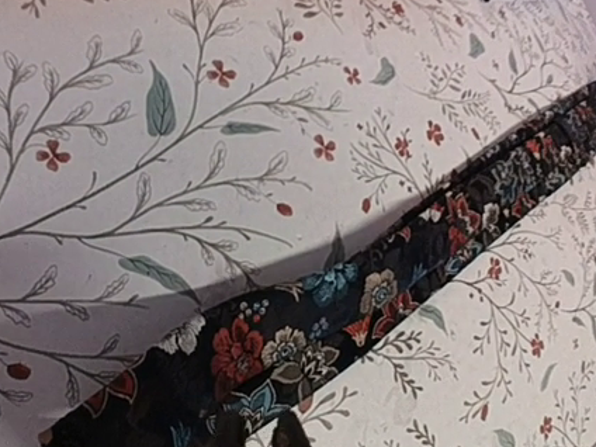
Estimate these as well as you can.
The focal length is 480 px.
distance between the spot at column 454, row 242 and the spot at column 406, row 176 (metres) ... 0.05
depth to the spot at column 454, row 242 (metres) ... 0.25
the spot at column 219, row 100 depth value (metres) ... 0.21
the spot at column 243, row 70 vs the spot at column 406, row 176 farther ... spot at column 406, row 176
